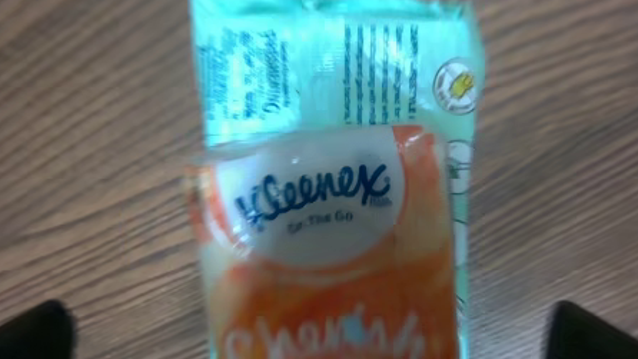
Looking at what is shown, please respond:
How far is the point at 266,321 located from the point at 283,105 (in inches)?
1.92

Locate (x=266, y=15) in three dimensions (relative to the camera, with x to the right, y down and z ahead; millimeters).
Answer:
(-12, -39, 109)

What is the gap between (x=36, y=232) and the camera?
0.754 feet

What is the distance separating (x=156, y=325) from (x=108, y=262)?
4.0cm

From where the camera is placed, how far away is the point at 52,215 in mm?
229

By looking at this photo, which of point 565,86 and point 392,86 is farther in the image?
point 565,86

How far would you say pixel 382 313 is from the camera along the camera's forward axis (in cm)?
9.3

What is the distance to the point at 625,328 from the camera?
225 mm

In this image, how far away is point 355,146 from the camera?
87mm

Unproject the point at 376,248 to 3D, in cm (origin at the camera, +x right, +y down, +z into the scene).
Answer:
(1.1, 1.3, 9.0)

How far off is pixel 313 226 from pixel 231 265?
1.9 cm

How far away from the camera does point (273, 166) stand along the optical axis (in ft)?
0.291

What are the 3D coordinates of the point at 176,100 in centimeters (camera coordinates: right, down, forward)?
(-6.9, -3.8, 22.2)

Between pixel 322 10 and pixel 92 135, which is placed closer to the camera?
pixel 322 10

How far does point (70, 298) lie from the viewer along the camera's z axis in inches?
9.14

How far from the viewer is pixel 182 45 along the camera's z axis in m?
0.220

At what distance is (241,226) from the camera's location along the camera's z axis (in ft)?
0.297

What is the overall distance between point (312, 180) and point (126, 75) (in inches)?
6.72

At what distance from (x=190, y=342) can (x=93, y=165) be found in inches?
3.96

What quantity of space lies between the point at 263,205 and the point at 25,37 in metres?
0.204

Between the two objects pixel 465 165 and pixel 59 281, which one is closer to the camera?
pixel 465 165
